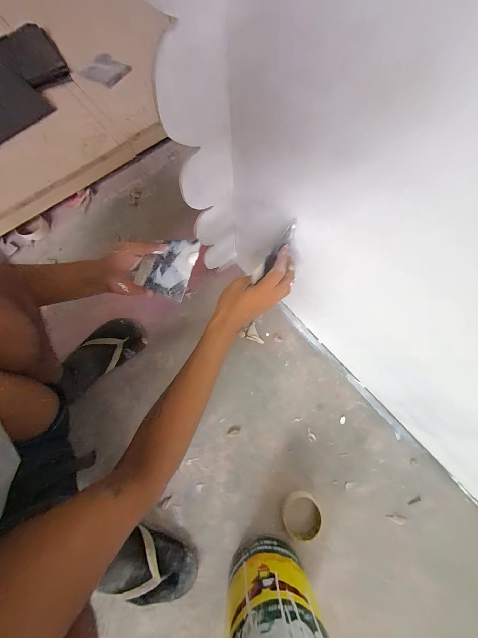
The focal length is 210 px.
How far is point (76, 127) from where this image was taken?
668 millimetres

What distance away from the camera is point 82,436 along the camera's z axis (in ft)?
1.536

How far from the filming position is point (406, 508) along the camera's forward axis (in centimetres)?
46.8

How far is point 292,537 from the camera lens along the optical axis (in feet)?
1.452

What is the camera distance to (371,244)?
1.448 ft

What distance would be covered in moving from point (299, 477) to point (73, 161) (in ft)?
3.451

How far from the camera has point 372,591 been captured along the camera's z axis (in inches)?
16.67

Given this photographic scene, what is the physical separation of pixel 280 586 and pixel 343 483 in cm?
23.0

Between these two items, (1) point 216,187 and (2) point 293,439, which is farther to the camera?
(2) point 293,439

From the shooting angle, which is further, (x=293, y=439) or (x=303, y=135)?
(x=293, y=439)

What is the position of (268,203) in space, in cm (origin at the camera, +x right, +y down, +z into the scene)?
(6.0, -23.4, 42.8)

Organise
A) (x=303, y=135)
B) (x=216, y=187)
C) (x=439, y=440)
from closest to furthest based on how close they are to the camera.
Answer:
(x=303, y=135), (x=216, y=187), (x=439, y=440)

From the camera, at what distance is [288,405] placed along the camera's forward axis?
1.702ft

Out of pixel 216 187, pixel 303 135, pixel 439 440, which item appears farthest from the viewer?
pixel 439 440

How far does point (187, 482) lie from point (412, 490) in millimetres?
518

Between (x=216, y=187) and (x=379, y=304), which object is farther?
(x=379, y=304)

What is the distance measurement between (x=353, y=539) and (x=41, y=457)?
0.634 meters

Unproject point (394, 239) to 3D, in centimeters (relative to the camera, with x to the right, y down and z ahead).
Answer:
(31.1, -15.7, 41.5)

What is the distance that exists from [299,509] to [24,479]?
51.5cm

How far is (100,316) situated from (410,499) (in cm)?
88.8

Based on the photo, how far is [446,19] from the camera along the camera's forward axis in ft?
0.603

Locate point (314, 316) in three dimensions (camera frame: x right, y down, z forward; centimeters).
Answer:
(20.4, -0.7, 56.0)

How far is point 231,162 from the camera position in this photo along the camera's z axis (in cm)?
35.4
